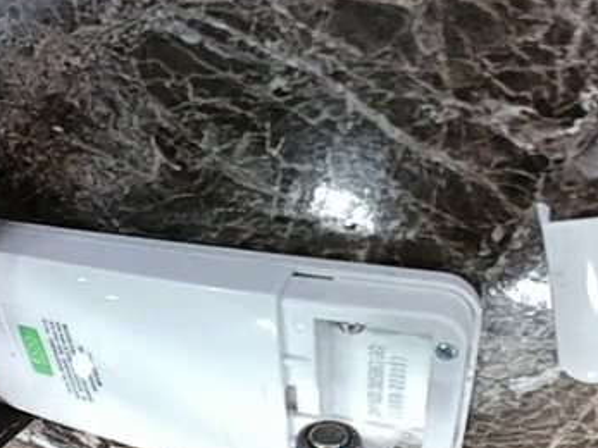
Query: Compared with the dark marbled table near column 478, row 6, is the spot at pixel column 142, row 333 farther from the camera?
Result: yes
Query: what is distance of the remote control near column 168, row 350 to the camera
Result: about 0.117 meters
Query: At what distance from the camera does the spot at pixel column 252, row 185 appear?
Result: about 0.114 meters
Query: Estimate how far from the lens the spot at pixel column 135, row 436 is.
Result: about 0.136 meters
Query: Who's closer to the camera, the spot at pixel column 555, row 364 or the spot at pixel column 328, row 433?
Result: the spot at pixel column 328, row 433
